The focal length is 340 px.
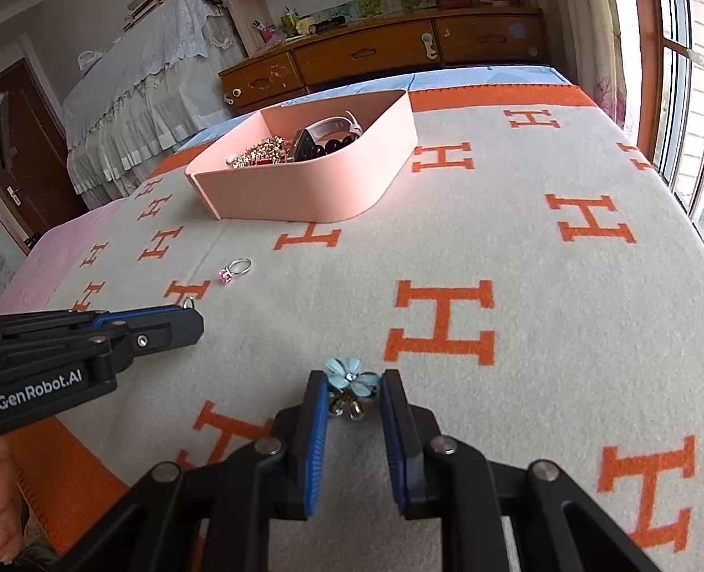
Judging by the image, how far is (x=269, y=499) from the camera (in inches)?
2.60

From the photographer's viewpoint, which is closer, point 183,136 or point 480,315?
point 480,315

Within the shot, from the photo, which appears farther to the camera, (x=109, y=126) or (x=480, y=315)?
(x=109, y=126)

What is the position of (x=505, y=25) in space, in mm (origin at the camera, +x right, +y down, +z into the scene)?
(451, -773, 706)

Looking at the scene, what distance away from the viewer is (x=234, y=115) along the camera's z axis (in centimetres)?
130.0

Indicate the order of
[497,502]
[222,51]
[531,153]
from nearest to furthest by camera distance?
[497,502], [531,153], [222,51]

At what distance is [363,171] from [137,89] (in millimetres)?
1660

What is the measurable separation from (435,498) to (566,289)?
113mm

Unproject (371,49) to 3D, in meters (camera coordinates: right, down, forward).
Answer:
(0.062, -0.768, 0.904)

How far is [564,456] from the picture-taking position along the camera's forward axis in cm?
8.9

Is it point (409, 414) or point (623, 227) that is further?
point (623, 227)

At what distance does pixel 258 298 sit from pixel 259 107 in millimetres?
1253

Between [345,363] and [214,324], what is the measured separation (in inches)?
3.71

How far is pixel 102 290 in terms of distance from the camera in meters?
0.274

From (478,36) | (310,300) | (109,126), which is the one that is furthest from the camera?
(109,126)

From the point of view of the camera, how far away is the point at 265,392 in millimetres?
145

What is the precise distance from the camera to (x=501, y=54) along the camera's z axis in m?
0.783

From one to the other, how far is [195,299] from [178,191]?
0.787 ft

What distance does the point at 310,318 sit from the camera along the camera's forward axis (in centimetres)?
16.7

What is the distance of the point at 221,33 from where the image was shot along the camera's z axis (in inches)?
43.85

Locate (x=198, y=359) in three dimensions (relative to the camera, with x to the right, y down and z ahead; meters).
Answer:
(-0.084, 0.040, 0.170)

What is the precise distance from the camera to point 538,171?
0.636 feet

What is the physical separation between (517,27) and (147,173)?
168.8 centimetres
